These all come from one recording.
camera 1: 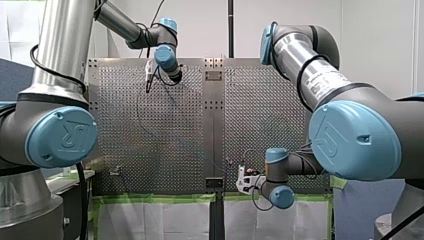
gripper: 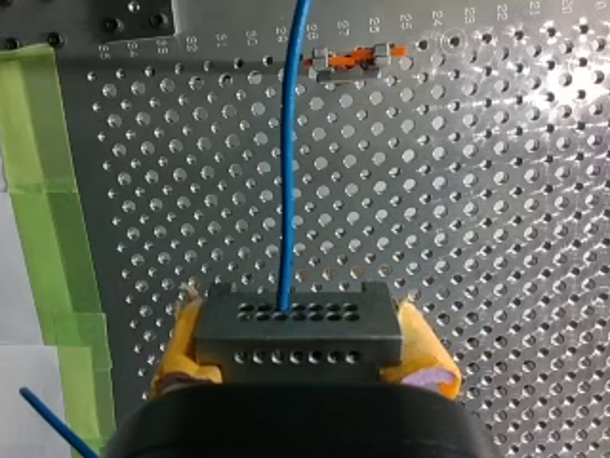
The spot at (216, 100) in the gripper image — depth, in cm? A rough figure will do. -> 39 centimeters
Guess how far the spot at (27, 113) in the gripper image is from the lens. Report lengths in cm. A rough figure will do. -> 40 centimeters
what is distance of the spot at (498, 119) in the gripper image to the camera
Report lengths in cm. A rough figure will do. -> 39 centimeters
